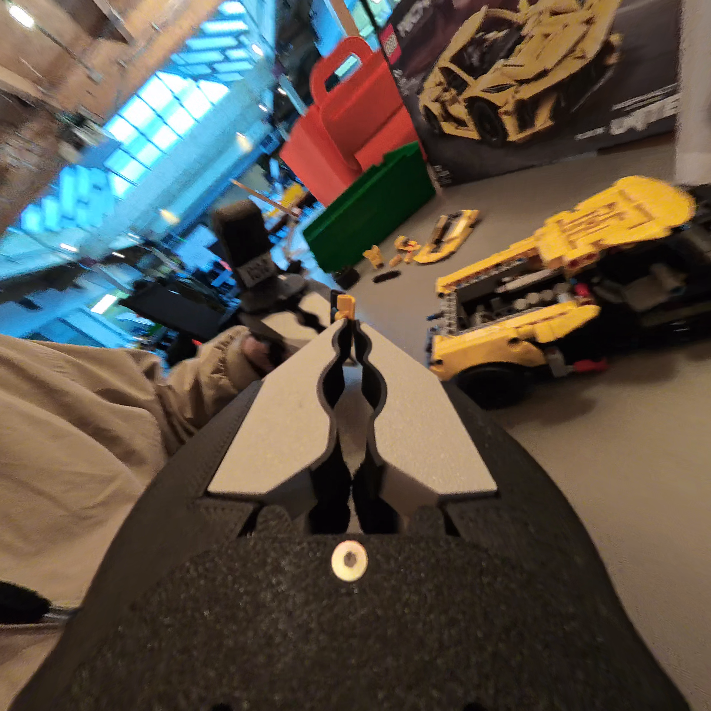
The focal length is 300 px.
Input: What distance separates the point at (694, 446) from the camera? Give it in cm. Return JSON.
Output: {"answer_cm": 13.7}
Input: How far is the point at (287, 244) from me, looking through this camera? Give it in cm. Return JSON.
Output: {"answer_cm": 113.1}
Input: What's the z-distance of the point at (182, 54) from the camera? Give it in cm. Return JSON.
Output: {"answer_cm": 466.4}
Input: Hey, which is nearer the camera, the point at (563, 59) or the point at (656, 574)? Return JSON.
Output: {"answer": "point at (656, 574)"}
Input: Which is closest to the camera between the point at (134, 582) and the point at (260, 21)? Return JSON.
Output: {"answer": "point at (134, 582)"}
